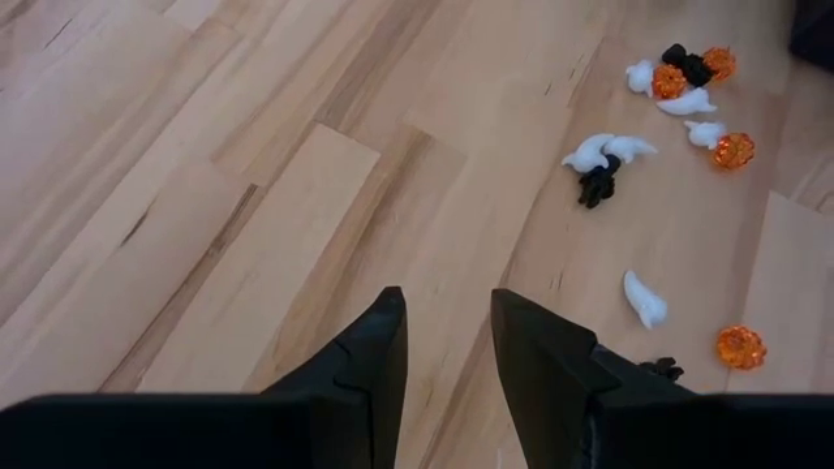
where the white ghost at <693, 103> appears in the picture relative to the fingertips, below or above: above
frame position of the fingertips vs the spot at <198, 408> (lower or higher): higher
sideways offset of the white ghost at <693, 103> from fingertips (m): right by 0.171
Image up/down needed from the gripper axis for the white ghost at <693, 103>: up
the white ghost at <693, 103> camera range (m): 0.277
